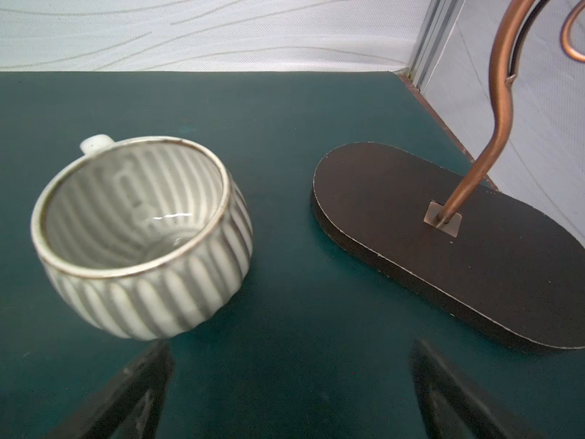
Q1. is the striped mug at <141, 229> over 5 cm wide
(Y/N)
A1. Y

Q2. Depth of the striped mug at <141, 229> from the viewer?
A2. The striped mug at <141, 229> lies at roughly 17.1 cm from the camera.

